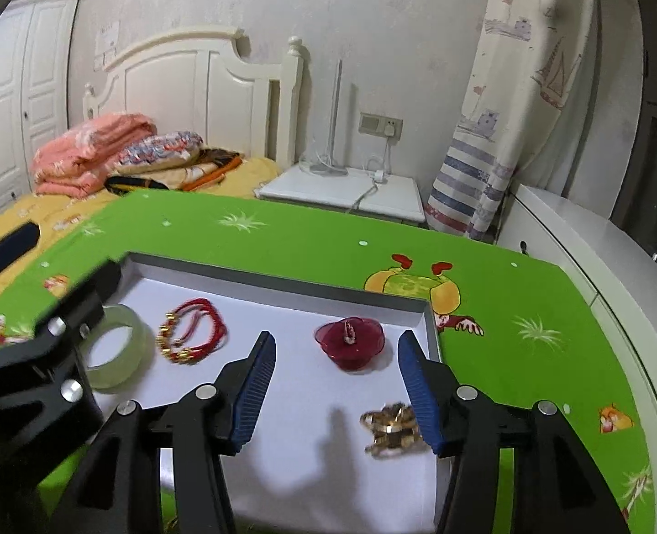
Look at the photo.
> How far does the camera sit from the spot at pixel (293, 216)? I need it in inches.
About 15.0 in
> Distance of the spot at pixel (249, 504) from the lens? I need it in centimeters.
About 10.6 cm
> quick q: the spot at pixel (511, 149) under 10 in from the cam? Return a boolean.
False
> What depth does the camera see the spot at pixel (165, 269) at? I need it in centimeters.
About 23.3 cm
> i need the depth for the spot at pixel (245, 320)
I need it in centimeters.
About 21.6 cm
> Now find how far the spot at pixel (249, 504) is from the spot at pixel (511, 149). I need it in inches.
About 27.9 in
